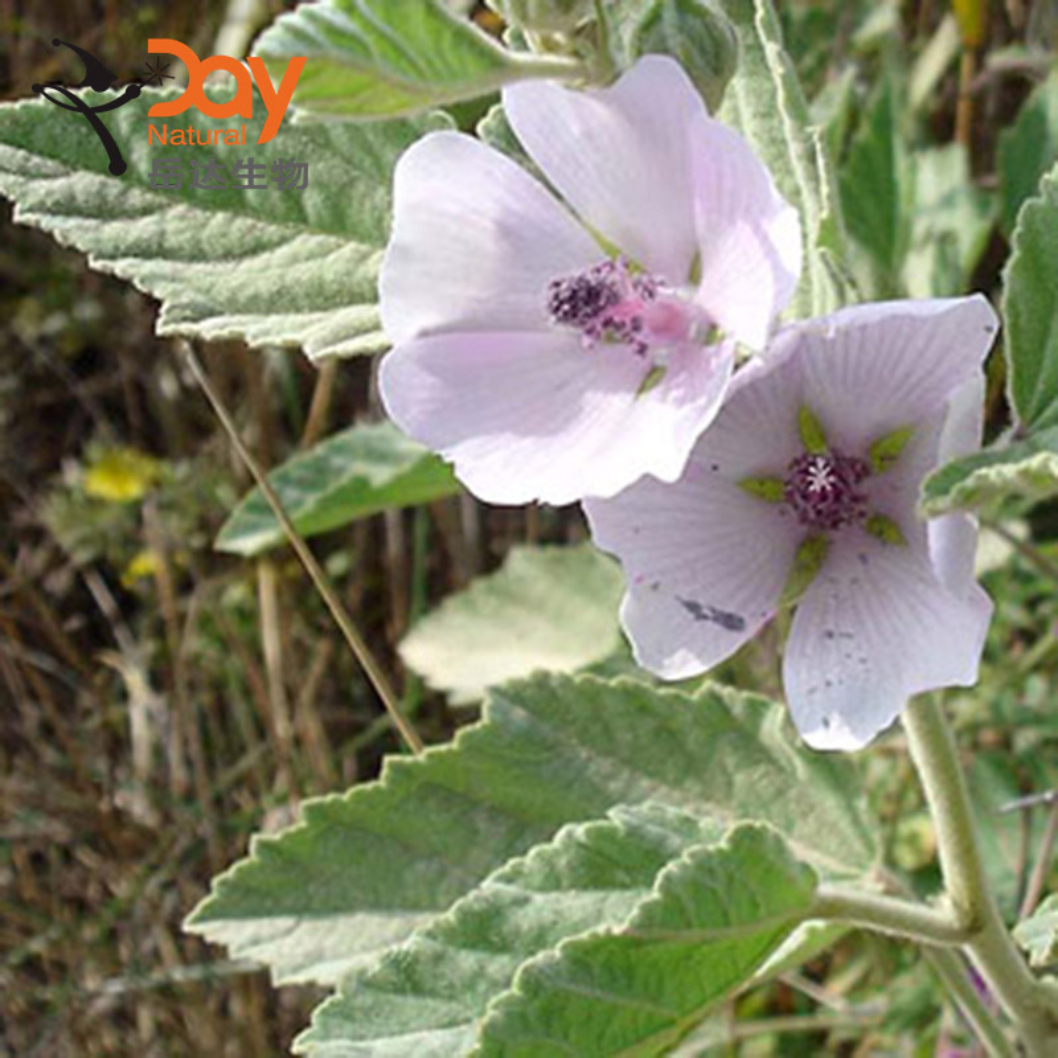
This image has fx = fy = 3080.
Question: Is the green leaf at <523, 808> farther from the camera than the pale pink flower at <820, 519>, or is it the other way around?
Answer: the green leaf

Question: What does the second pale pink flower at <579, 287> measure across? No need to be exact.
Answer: 4 cm

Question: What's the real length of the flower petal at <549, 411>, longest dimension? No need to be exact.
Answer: 3 cm

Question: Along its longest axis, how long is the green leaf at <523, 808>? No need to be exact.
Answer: 7 cm

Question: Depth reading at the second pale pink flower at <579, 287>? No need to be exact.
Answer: 26 cm

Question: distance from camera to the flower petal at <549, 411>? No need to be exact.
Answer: 26 cm

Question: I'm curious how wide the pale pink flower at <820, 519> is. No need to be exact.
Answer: 4 cm

